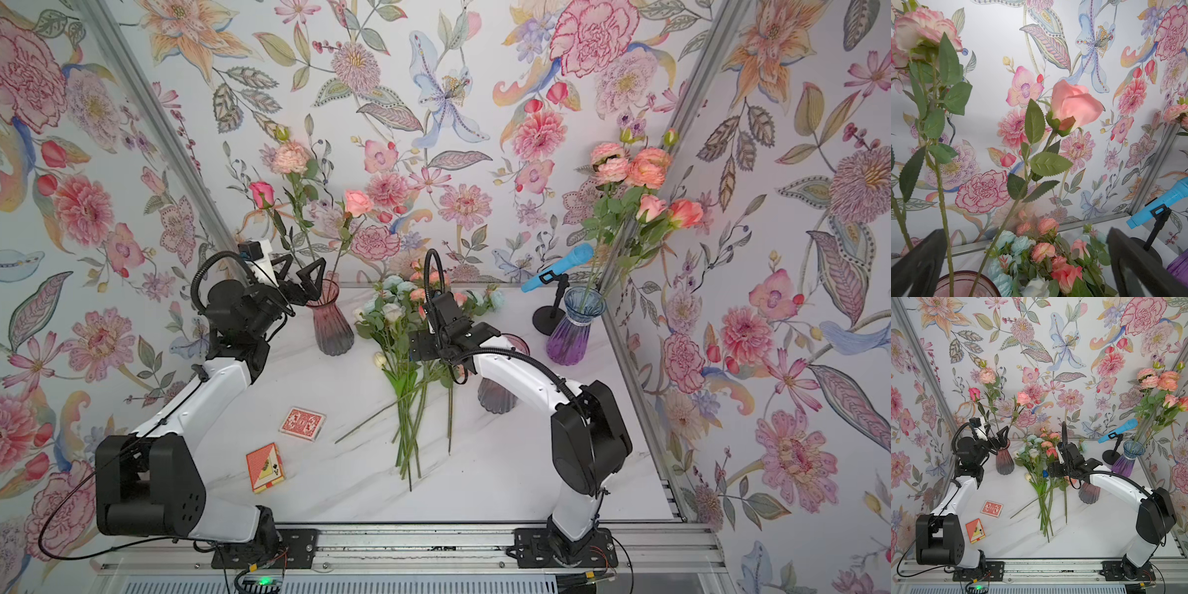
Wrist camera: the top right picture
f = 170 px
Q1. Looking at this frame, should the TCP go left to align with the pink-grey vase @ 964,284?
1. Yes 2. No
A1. 1

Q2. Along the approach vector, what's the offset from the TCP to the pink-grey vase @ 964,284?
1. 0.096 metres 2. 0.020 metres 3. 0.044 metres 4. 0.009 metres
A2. 3

